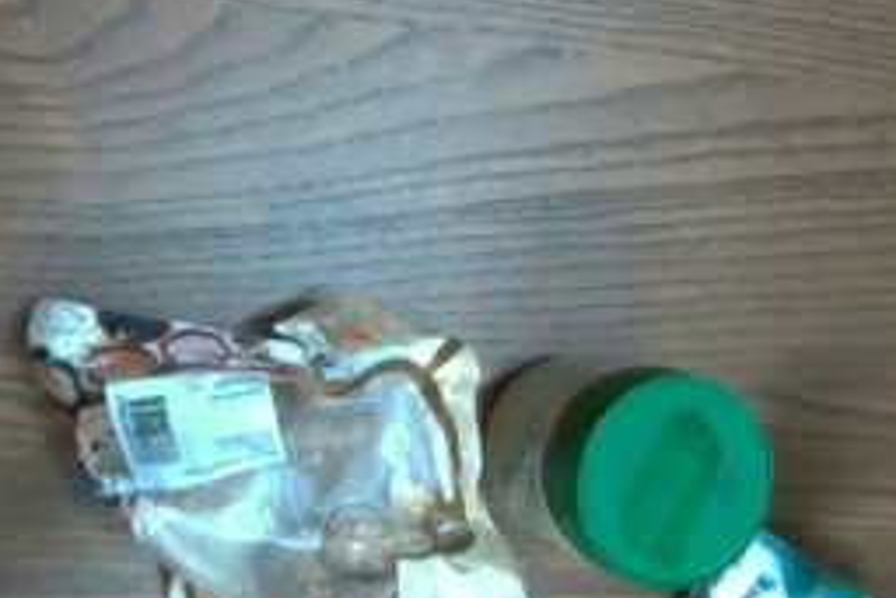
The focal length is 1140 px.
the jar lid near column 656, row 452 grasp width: 6.9cm
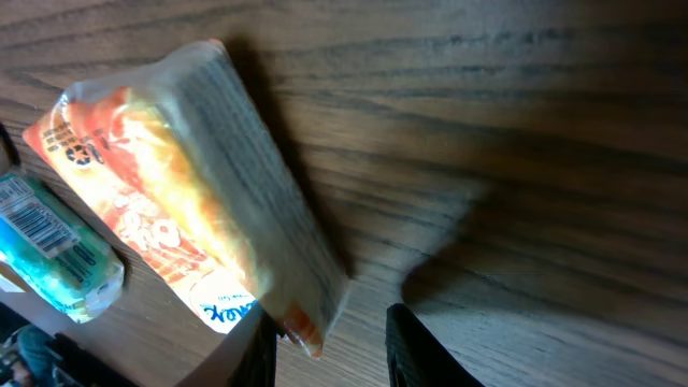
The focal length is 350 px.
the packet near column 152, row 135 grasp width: 7.6cm
